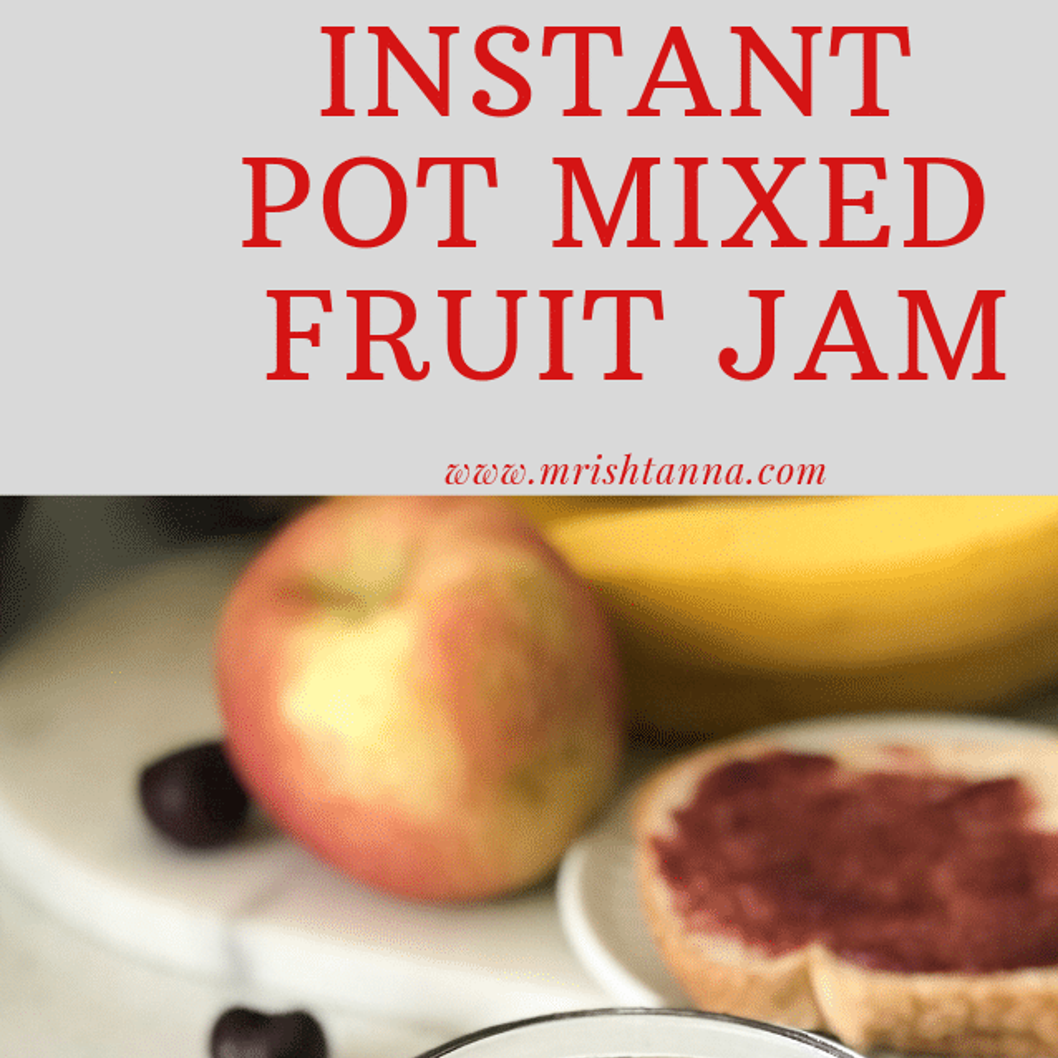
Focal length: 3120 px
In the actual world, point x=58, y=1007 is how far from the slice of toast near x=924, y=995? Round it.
About 19 centimeters.

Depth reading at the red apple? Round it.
About 67 centimeters.

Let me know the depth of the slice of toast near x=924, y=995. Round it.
About 61 centimeters.

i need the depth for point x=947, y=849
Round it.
About 66 centimeters.

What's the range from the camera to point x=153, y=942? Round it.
About 70 centimeters.

